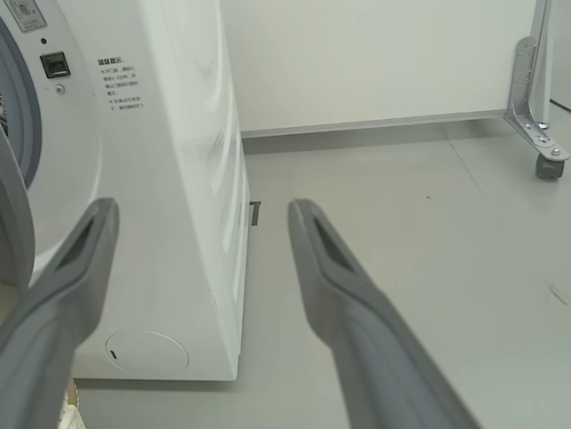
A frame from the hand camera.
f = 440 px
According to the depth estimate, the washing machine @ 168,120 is 33.6 cm from the camera.
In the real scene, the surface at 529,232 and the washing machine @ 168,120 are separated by 60.2 cm, point to point.
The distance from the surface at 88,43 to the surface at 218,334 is 32.3 cm.
